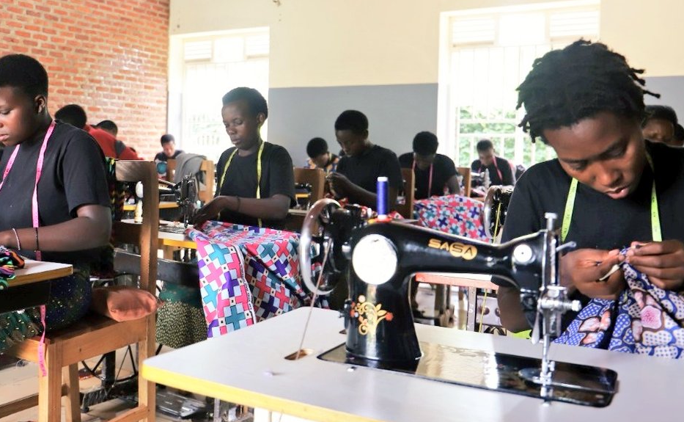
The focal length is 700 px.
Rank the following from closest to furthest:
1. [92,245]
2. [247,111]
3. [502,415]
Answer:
[502,415]
[92,245]
[247,111]

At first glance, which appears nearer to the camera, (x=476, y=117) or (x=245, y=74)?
(x=476, y=117)

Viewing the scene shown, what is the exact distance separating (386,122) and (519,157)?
1.54 metres

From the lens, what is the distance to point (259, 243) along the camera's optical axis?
2661 millimetres

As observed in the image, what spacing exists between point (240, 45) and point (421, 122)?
9.71 ft

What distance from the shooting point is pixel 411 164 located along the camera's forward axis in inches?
239

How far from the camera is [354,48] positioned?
8.13 meters

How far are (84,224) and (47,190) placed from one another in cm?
18

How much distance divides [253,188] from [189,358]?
207 cm

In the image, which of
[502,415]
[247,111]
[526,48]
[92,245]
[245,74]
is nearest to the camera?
[502,415]

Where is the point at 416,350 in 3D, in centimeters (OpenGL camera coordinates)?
(13, -25, -125)

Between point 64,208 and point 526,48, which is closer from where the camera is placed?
point 64,208

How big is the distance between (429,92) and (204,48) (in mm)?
3529

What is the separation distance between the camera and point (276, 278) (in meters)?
2.69

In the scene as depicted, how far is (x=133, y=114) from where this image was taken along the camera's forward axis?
29.3 ft

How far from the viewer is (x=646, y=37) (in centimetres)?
664

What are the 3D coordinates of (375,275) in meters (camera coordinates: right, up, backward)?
(0.06, -0.12, -1.27)

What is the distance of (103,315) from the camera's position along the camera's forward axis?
226 cm

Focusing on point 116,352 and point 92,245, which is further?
point 116,352

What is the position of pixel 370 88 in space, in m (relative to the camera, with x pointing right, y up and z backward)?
(0.33, 1.42, -8.07)

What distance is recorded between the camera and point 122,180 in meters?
2.33

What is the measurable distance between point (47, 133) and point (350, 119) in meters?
2.33

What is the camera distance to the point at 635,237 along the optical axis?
145 centimetres
